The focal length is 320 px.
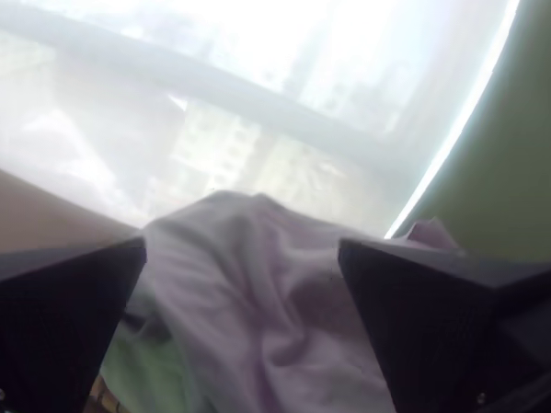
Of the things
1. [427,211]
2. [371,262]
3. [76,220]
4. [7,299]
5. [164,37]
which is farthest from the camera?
[427,211]

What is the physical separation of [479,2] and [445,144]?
315 mm

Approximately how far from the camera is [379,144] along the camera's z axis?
590 millimetres

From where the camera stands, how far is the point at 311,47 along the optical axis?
1.600ft

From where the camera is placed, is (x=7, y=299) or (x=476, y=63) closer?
(x=7, y=299)

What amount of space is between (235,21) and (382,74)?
279 millimetres

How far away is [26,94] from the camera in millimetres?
475

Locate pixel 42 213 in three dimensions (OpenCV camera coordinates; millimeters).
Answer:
(-297, 20, 328)

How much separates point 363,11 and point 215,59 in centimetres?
27.6

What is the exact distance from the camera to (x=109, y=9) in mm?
429

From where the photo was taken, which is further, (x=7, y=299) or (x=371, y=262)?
(x=371, y=262)

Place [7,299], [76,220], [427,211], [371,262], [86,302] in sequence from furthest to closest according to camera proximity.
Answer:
[427,211] > [76,220] > [371,262] > [86,302] > [7,299]

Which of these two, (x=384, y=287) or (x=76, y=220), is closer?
(x=384, y=287)

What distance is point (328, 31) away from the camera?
0.473 metres

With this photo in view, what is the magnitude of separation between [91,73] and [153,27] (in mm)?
158

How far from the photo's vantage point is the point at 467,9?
0.445 meters

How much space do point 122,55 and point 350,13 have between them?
1.377 ft

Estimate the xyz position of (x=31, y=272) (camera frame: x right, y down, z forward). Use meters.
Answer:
(-0.044, 0.014, 0.044)

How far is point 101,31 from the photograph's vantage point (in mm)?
452

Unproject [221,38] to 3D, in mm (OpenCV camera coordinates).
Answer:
(-88, -283, 475)

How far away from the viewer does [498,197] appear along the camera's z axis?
1.555 feet

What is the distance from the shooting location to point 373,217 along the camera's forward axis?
681mm

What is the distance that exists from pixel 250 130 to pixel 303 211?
20.6 centimetres
